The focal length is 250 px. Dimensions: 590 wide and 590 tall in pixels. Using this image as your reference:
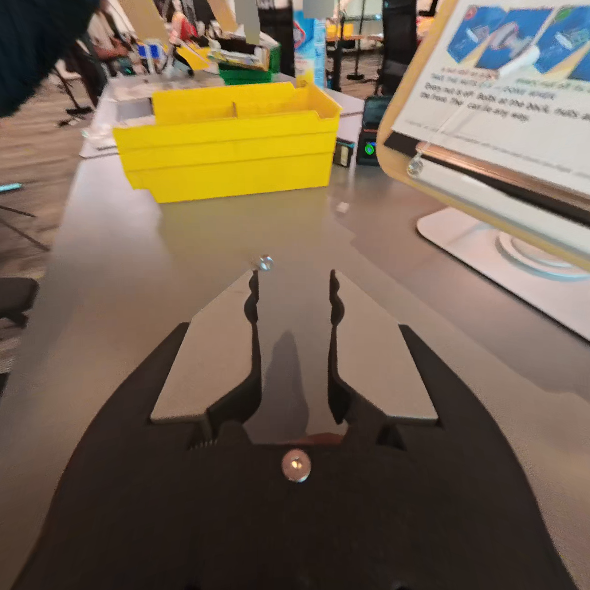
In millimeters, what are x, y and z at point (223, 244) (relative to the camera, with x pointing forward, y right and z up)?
(303, -88, 62)

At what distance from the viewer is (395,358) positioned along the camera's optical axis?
0.260ft

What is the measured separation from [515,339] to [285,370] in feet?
0.624

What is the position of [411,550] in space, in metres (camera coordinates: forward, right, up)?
(0.040, 0.019, -0.041)

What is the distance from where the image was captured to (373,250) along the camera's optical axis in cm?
28.6

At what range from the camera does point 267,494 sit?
46 millimetres

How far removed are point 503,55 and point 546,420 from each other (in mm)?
261

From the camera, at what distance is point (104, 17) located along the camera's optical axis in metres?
2.519

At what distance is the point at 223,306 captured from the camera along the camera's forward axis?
102 millimetres

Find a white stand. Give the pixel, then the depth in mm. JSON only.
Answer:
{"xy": [458, 239], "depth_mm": 289}

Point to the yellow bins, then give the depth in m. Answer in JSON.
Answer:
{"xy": [230, 143], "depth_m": 0.320}

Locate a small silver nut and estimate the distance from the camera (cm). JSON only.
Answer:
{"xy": [265, 264], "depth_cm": 26.5}

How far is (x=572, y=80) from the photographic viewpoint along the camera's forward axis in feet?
0.519

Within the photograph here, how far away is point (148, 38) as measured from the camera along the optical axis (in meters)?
1.383

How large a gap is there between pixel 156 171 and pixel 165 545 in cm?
39.2

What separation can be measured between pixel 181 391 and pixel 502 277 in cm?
30.0

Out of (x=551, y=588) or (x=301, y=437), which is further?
(x=301, y=437)

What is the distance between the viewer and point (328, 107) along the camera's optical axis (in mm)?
354

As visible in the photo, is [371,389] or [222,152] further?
[222,152]

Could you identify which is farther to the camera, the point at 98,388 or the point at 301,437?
the point at 98,388
